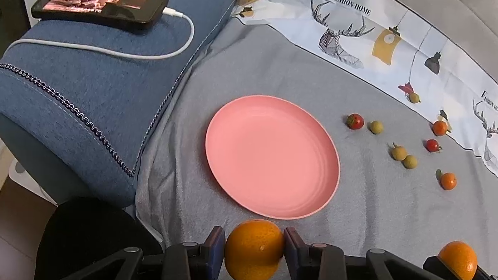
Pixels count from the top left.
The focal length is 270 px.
Input: Where should a robot be, left or right of the grey cover at (392, 207), to pull it away from the side edge of the picture it's nearest?
Output: left
Input: The phone should sit in the middle of the final image. Adding canvas is not allowed, only trimming: which side, right or left?
Output: right
